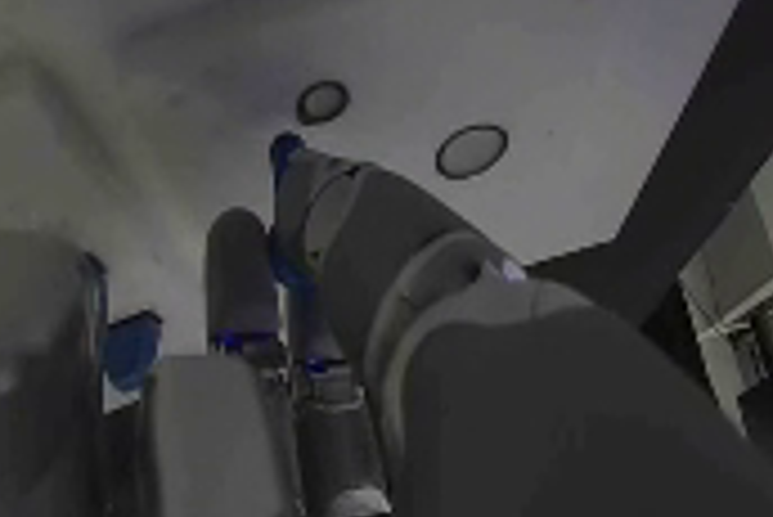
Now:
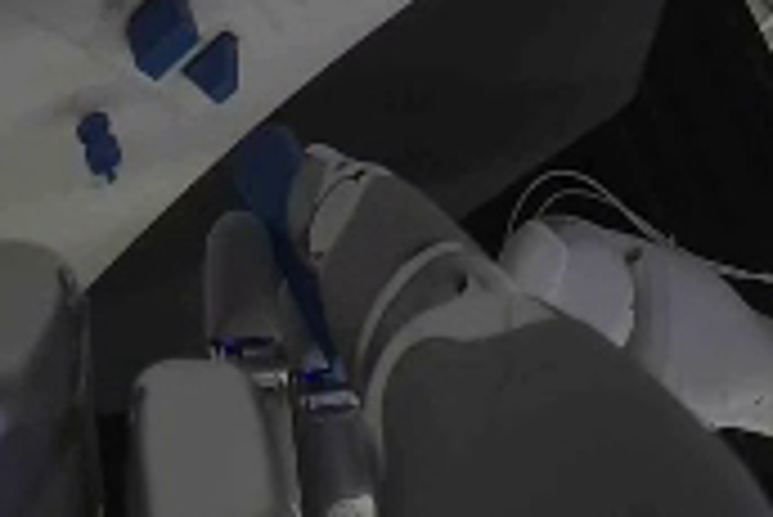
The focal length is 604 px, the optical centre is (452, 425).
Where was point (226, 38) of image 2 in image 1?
[148, 317]
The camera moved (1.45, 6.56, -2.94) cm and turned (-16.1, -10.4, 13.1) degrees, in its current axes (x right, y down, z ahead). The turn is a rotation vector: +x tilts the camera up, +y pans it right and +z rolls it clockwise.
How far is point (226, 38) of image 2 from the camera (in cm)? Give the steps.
In image 1: (148, 317)
Lens distortion: too large to triangulate
Estimated depth ≈ 21.2 cm
